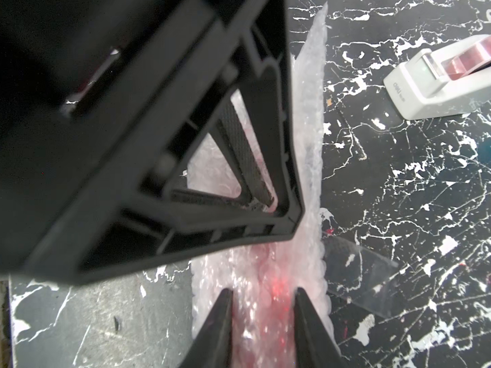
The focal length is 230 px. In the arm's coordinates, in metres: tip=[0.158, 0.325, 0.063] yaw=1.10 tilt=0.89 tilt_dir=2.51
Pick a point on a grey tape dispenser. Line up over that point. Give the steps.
Grey tape dispenser: at (451, 77)
Going straight down, the gripper lands at: (248, 288)
Error right in the image ≈ 0.176 m
Error up in the image ≈ 0.164 m
Image right, in the arm's axes = (cos(yaw), sin(yaw)) = (cos(1.10), sin(1.10)) = (0.454, 0.891)
Image up, in the arm's axes = (-sin(yaw), cos(yaw)) = (-0.891, 0.454)
Move = error right * image right + error up * image up = 0.176 * (0.454, 0.891) + 0.164 * (-0.891, 0.454) = (-0.066, 0.231) m
Target = tip + move = (0.158, 0.325) + (-0.066, 0.231) = (0.092, 0.556) m
Length of the move = sqrt((-0.066)^2 + 0.231^2) = 0.240 m
Lined up to begin with (within 0.02 m)? 0.240 >= 0.02, so no
